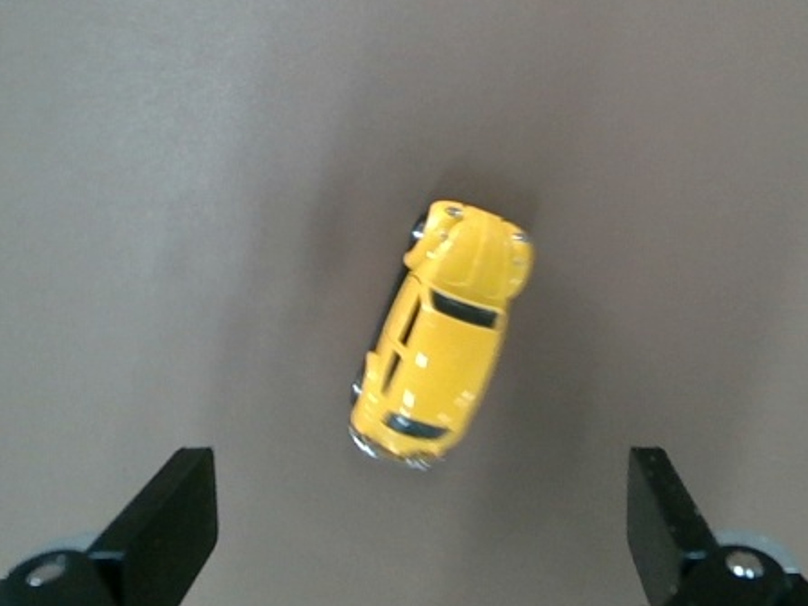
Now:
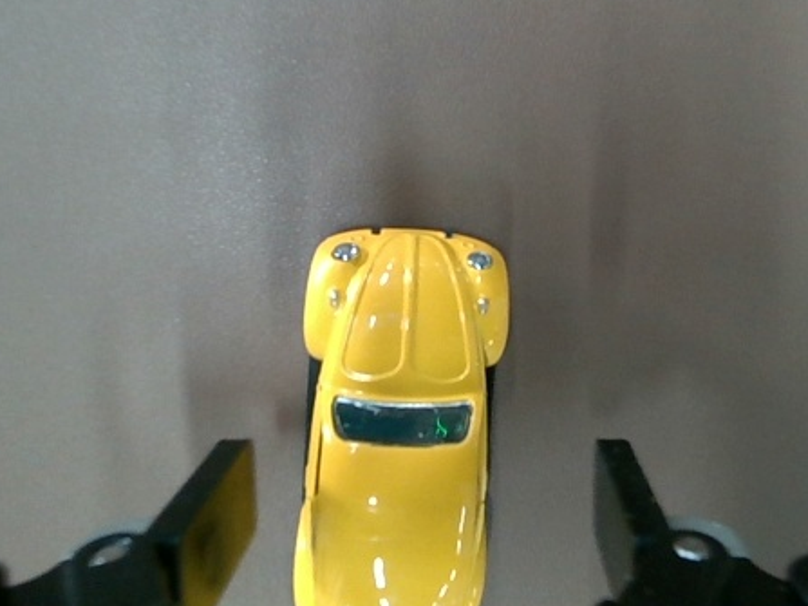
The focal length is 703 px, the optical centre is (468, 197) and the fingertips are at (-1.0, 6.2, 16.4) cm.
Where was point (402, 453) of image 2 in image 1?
[462, 325]
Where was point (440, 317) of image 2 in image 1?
[493, 263]
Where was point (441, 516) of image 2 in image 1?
[471, 365]
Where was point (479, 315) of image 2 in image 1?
[513, 268]
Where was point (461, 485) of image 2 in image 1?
[487, 350]
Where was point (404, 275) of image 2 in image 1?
[480, 235]
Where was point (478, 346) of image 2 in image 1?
[508, 284]
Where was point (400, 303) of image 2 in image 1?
[475, 249]
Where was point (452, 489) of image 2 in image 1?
[482, 351]
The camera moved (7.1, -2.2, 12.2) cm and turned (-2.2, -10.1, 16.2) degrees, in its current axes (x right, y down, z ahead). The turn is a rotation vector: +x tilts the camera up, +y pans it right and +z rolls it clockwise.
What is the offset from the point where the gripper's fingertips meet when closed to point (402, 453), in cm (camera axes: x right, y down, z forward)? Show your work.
Match in image 1: (462, 325)
Lens distortion: small
Without the rotation = (462, 325) rotated by (2.2, 10.1, -16.2) degrees = (618, 279)
Disparity in x = 618 - 402 = 216 px
Pixels from centre = 618 - 468 = 150 px
Depth = (focal length · move right - pixels from centre · move ahead) / disparity = (703 · 7.1 - 150 · 12.2) / 216 = (4991.3 - 1830) / 216 = 3161.3 / 216 = 14.6 cm
Right of the camera = (x - centre x) · depth / focal length = (402 - 468) · 14.6 / 703 = -1.4 cm
Down from the camera = (y - centre y) · depth / focal length = (453 - 197) · 14.6 / 703 = 5.3 cm
Offset = (right, down, depth) - fingertips = (-1.4, 5.3, 14.6) - (-1.0, 6.2, 16.4) = (-0.4, -0.9, -1.8) cm
Would closing now pinch that exact spot? maybe
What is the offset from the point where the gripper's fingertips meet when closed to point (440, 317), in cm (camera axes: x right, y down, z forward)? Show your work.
Match in image 1: (493, 263)
Lens distortion: small
Without the rotation = (493, 263) rotated by (2.2, 10.1, -16.2) degrees = (631, 210)
Disparity in x = 631 - 440 = 191 px
Pixels from centre = 631 - 468 = 163 px
Depth = (focal length · move right - pixels from centre · move ahead) / disparity = (703 · 7.1 - 163 · 12.2) / 191 = (4991.3 - 1988.6) / 191 = 3002.7 / 191 = 15.7 cm
Right of the camera = (x - centre x) · depth / focal length = (440 - 468) · 15.7 / 703 = -0.6 cm
Down from the camera = (y - centre y) · depth / focal length = (317 - 197) · 15.7 / 703 = 2.7 cm
Offset = (right, down, depth) - fingertips = (-0.6, 2.7, 15.7) - (-1.0, 6.2, 16.4) = (0.4, -3.5, -0.7) cm
Would closing now pinch that exact spot? no
